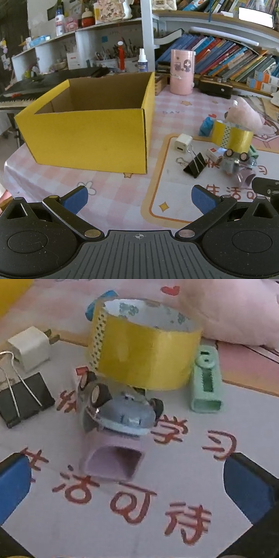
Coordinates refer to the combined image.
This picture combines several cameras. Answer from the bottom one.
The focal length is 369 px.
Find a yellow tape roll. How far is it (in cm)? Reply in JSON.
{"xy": [146, 352], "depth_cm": 23.6}
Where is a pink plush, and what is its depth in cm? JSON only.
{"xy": [232, 302], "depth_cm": 28.6}
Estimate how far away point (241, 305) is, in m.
0.286
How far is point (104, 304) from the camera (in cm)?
26.6
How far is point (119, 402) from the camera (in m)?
0.205
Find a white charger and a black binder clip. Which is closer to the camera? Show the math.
White charger: at (29, 349), depth ~ 29.1 cm
Black binder clip: at (23, 396), depth ~ 26.1 cm
Compare the depths: 26.1 < 29.1
Closer: black binder clip
